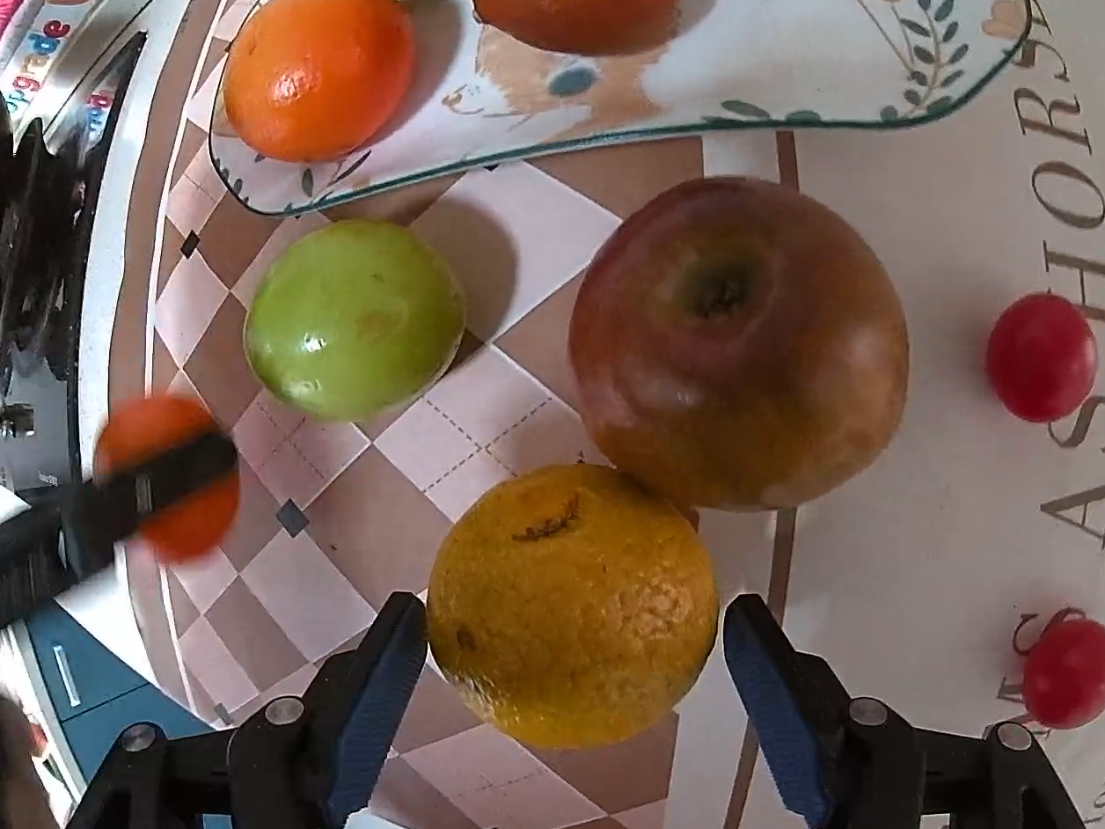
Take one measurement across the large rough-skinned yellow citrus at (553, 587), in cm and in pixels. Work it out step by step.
Real size ≈ 5.6 cm
Opposite edges: (472, 506), (672, 706)
Size in the image = √((672 - 472)² + (706 - 506)²) = 283 px
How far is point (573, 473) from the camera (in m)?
0.109
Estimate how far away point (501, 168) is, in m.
0.141
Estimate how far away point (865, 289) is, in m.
0.071
